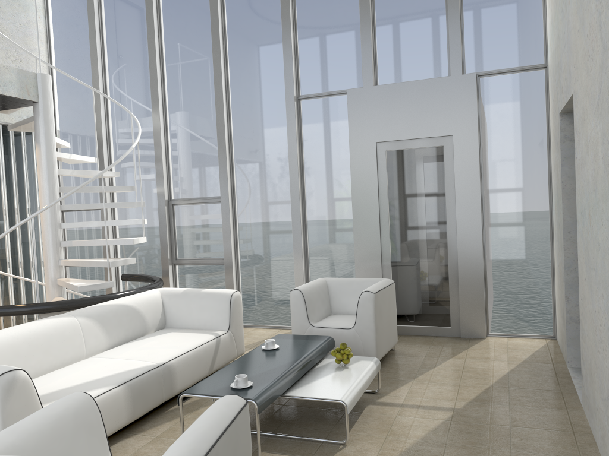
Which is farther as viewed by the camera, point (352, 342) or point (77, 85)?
point (77, 85)

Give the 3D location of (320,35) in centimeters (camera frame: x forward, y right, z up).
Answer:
(596, 18, 217)

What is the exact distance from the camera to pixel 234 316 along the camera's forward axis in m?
4.79

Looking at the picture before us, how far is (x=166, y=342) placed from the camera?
4.33 metres

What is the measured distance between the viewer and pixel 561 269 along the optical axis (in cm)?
461

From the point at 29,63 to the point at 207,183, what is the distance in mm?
2983

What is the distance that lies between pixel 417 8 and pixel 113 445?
16.2 ft

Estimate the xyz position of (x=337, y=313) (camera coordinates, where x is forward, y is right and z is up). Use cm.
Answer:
(518, 32, -84)

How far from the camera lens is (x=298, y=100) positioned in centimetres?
607

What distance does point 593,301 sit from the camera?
9.66ft

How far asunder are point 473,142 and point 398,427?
311 centimetres

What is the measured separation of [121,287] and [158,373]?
3.70 m

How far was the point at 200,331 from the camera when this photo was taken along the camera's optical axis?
4671 millimetres

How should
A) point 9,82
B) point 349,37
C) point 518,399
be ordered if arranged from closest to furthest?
point 518,399 → point 9,82 → point 349,37

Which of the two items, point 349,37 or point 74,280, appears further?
point 349,37

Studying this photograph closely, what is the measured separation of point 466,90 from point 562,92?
136 cm

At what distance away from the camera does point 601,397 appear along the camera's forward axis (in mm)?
2805

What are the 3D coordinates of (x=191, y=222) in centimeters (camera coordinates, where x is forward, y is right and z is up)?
(668, -143, 6)

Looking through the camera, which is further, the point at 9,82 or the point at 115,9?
the point at 115,9

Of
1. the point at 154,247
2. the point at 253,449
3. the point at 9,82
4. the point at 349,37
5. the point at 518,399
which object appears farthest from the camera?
the point at 154,247

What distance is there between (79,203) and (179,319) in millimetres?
3301

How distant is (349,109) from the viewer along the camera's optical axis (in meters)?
5.77

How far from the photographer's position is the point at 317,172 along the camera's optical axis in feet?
19.9
